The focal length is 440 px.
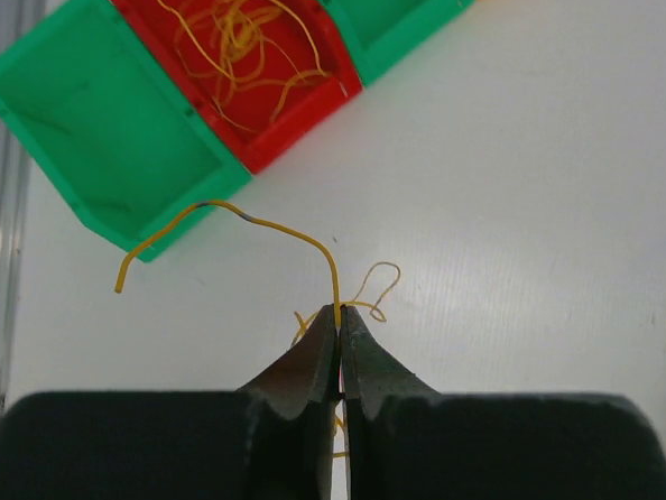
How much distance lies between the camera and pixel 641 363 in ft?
1.283

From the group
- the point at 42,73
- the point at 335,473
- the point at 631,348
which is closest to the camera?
the point at 335,473

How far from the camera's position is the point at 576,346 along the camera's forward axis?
1.292 ft

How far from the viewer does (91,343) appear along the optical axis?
16.30 inches

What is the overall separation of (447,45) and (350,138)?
12.2cm

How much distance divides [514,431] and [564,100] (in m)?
0.439

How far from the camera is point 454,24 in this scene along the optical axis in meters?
0.398

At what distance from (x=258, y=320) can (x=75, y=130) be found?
0.772ft

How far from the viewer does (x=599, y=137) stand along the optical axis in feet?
1.288

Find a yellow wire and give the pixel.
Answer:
(276, 225)

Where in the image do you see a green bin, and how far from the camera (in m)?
(107, 135), 0.406 m

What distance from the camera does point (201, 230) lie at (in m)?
0.408

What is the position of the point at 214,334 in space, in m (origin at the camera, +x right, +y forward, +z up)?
(-0.110, 0.408, -0.079)

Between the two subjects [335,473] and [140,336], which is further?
[140,336]

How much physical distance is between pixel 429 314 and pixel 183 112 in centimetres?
26.6

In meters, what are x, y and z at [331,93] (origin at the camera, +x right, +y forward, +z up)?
(-0.001, 0.363, 0.128)

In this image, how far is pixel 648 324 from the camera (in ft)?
1.282

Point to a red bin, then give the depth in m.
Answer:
(276, 139), 0.365 m

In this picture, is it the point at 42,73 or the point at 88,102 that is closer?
the point at 42,73

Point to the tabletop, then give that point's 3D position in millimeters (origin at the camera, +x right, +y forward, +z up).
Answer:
(543, 212), at (191, 395, 34)

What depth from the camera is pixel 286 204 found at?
1.327ft
